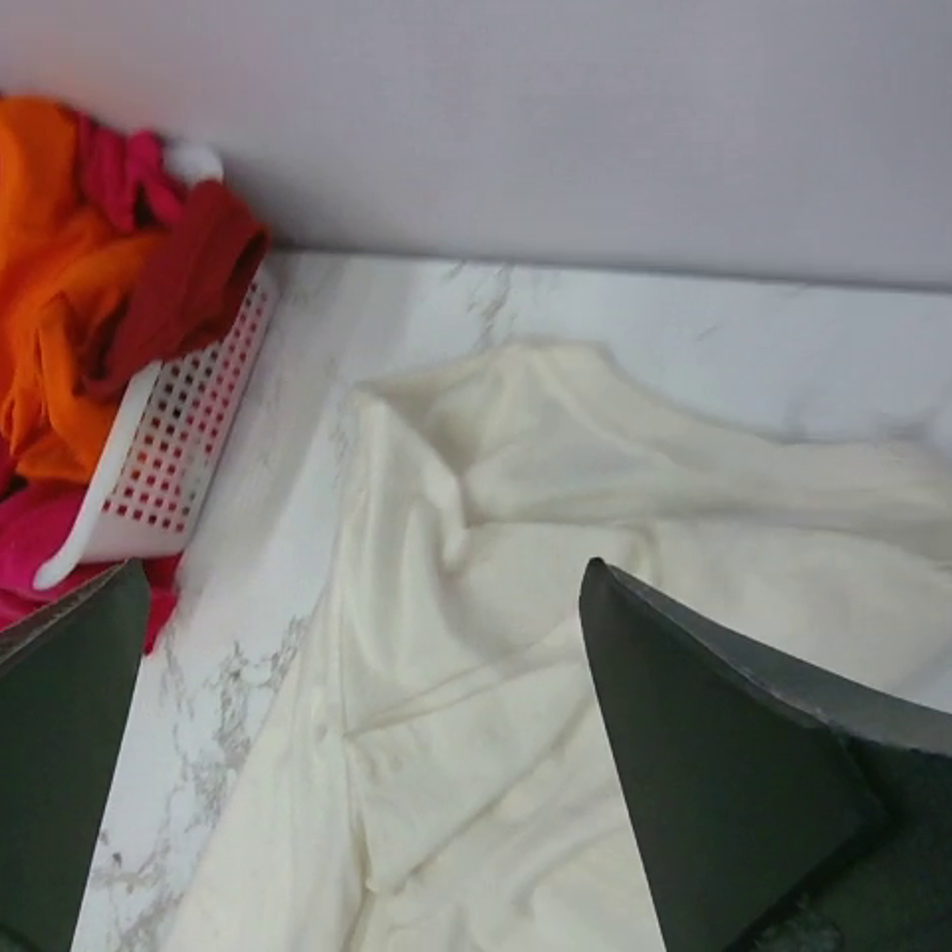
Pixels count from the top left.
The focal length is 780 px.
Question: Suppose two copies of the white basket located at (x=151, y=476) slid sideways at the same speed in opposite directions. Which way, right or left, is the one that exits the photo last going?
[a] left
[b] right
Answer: b

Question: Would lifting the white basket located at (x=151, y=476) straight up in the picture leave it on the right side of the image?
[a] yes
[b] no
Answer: b

